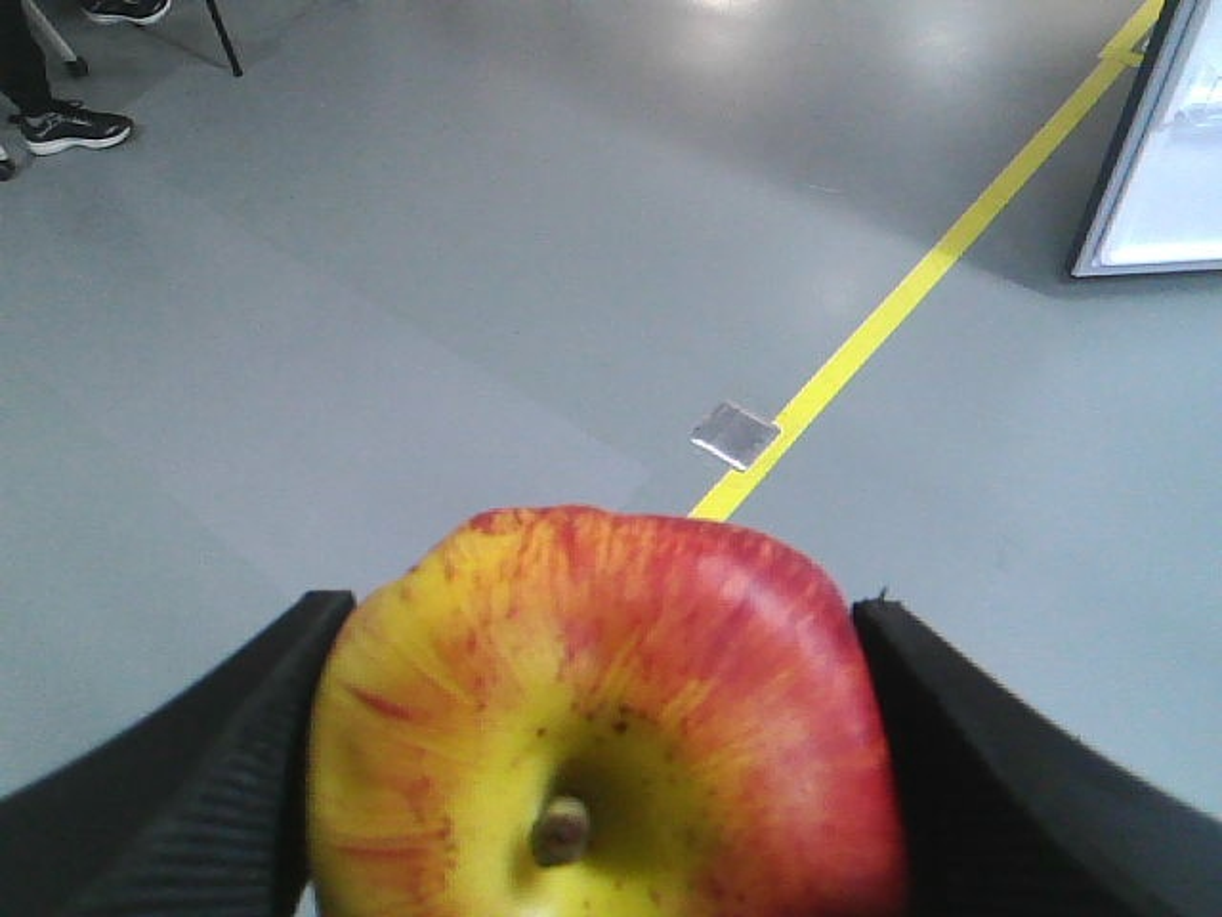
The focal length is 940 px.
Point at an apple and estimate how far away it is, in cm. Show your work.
Position in the image: (604, 715)
Edges: (314, 711), (877, 711)
Size in the image = 877 - 314 = 563 px
True size ≈ 5.9 cm
Distance from the camera = focal length · true size / size in the image = 940 · 5.9 / 563 = 9.9 cm
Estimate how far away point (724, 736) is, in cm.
9.5
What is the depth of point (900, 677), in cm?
9.9
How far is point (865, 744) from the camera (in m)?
0.10
